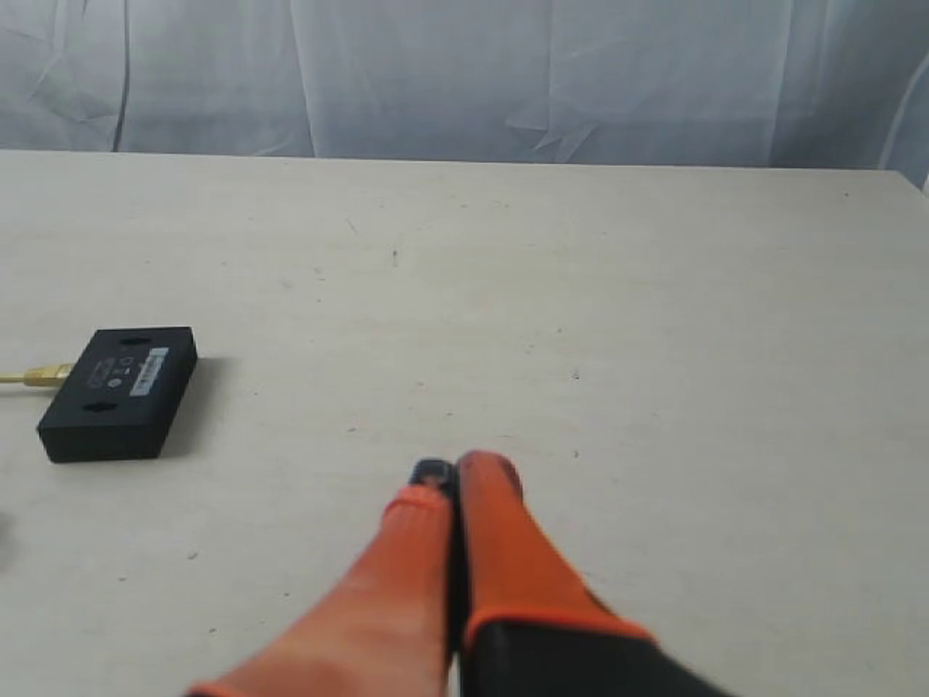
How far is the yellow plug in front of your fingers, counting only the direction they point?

255 millimeters

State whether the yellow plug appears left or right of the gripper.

left

